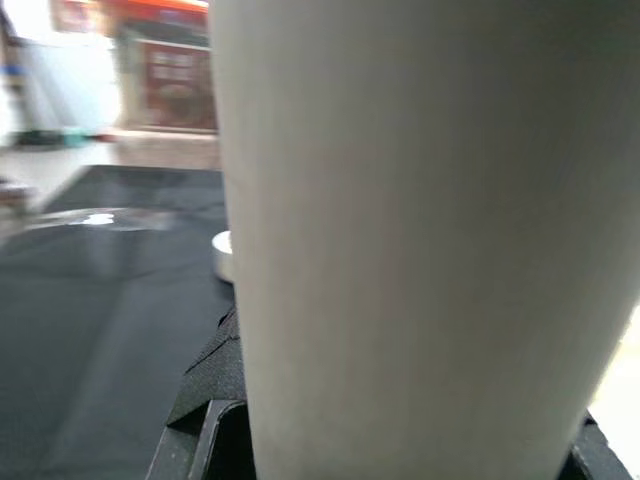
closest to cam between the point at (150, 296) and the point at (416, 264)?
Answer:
point at (416, 264)
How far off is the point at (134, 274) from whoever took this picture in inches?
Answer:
13.4
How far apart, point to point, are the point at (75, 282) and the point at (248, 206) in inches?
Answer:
13.3
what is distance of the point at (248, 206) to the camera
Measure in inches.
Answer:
2.0
